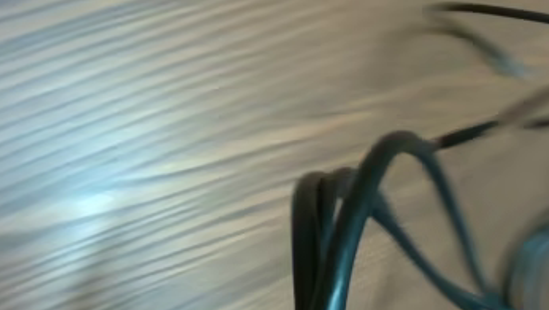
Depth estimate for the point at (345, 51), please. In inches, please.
Roughly 13.8 inches from the viewpoint.
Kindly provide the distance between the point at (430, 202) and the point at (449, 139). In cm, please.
Estimated: 5.4 centimetres.
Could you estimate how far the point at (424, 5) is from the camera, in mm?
Maybe 389 millimetres.
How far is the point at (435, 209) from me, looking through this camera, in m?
The point at (435, 209) sits about 0.360 metres away.
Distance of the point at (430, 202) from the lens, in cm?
Estimated at 35.9 centimetres.
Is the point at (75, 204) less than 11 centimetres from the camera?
No.
